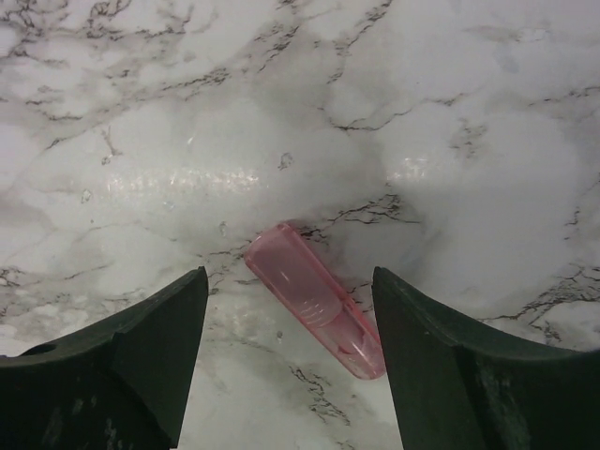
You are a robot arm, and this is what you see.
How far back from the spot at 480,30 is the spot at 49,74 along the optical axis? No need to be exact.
3 centimeters.

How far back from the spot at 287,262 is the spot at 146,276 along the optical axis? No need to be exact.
3 centimeters.

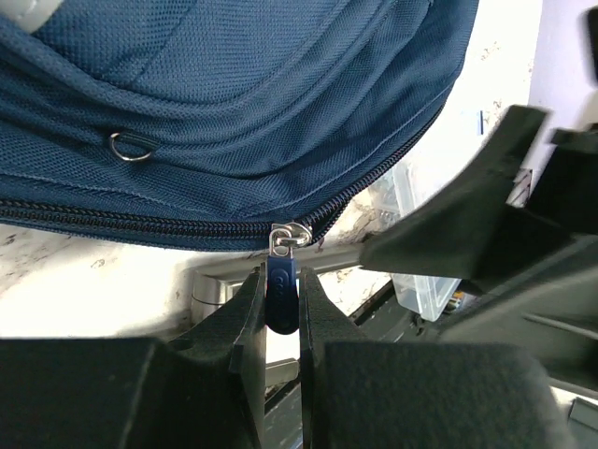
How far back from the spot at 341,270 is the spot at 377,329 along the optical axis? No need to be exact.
7 centimeters.

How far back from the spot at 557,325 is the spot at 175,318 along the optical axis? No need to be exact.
8 centimeters.

